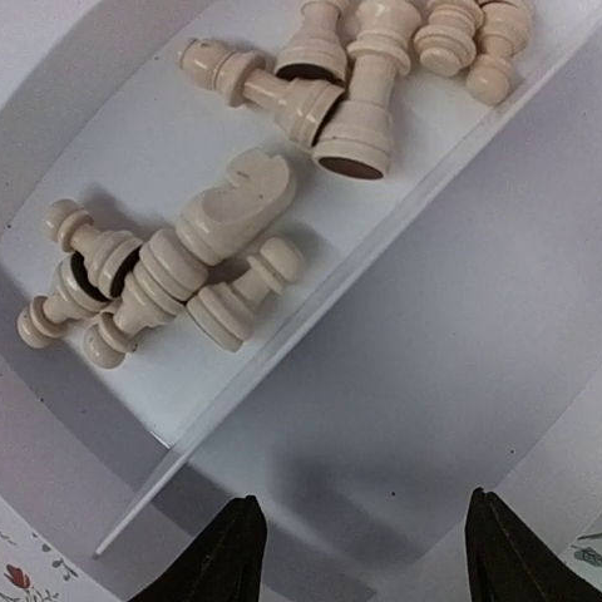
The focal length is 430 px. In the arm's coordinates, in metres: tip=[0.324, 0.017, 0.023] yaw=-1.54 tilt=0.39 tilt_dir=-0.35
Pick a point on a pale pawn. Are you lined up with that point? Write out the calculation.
Pale pawn: at (300, 105)
Where the gripper would land: (354, 487)
Offset right in the image ≈ -0.011 m
Offset up in the image ≈ 0.094 m
Image right, in the arm's axes = (cos(yaw), sin(yaw)) = (cos(-1.54), sin(-1.54)) = (0.031, -1.000)
Image up, in the arm's axes = (-sin(yaw), cos(yaw)) = (1.000, 0.031)
Move = offset right × image right + offset up × image up = -0.011 × (0.031, -1.000) + 0.094 × (1.000, 0.031) = (0.094, 0.014) m
New position = tip + move = (0.324, 0.017) + (0.094, 0.014) = (0.418, 0.031) m
Length of the move = √(0.094² + 0.014²) = 0.095 m
Lined up (within 0.02 m)? 0.095 ≥ 0.02, so no
